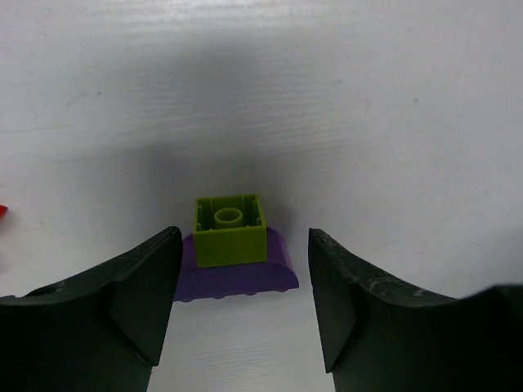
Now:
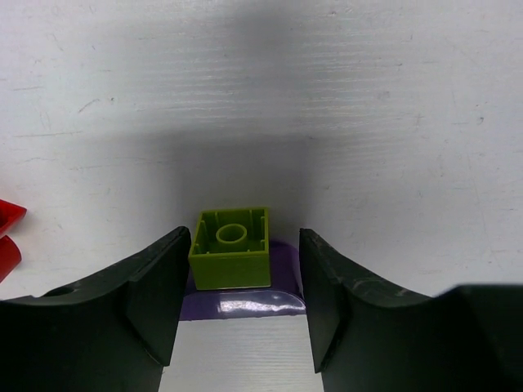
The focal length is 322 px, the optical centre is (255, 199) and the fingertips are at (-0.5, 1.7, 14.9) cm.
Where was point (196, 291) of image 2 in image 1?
[196, 269]
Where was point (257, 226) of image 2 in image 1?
[249, 210]
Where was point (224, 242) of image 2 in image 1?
[222, 221]
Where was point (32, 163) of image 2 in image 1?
[16, 160]
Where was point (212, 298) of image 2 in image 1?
[211, 275]
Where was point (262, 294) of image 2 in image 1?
[259, 268]
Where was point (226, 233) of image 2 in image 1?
[223, 215]
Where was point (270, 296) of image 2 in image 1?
[265, 270]
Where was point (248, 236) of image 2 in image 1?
[243, 217]
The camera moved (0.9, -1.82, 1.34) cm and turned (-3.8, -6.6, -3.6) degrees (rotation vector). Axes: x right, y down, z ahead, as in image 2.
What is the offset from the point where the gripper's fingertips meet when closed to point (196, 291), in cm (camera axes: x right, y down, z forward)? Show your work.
Match in image 1: (196, 269)
Lens distortion: small
With the camera's turn undone = (196, 269) rotated by (3.8, 6.6, 3.6) degrees = (231, 243)
Parallax in y = 243 - 291 = -48 px
Pixels from centre = 243 - 199 = 44 px
Depth = (focal length × move down - pixels from centre × move ahead) / parallax = (322 × (-1.82) - 44 × 1.34) / (-48) = (-586.04 - 58.96) / (-48) = -645 / (-48) = 13.4 cm
Right of the camera = (x - centre x) × depth / focal length = (196 - 255) × 13.4 / 322 = -2.5 cm
Down from the camera = (y - centre y) × depth / focal length = (291 - 199) × 13.4 / 322 = 3.8 cm
Offset = (right, down, depth) - fingertips = (-2.5, 3.8, 13.4) - (-0.5, 1.7, 14.9) = (-2.0, 2.1, -1.5) cm
Is that point where the fingertips would close? maybe
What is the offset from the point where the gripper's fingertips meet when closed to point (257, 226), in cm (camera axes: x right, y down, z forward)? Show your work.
Match in image 1: (249, 210)
Lens distortion: small
With the camera's turn undone = (249, 210) rotated by (3.8, 6.6, 3.6) degrees = (286, 189)
Parallax in y = 189 - 226 = -37 px
Pixels from centre = 189 - 199 = -10 px
Depth = (focal length × move down - pixels from centre × move ahead) / parallax = (322 × (-1.82) - (-10) × 1.34) / (-37) = (-586.04 - (-13.4)) / (-37) = -572.64 / (-37) = 15.5 cm
Right of the camera = (x - centre x) × depth / focal length = (257 - 255) × 15.5 / 322 = 0.1 cm
Down from the camera = (y - centre y) × depth / focal length = (226 - 199) × 15.5 / 322 = 1.3 cm
Offset = (right, down, depth) - fingertips = (0.1, 1.3, 15.5) - (-0.5, 1.7, 14.9) = (0.6, -0.4, 0.6) cm
Is that point where the fingertips would close? maybe
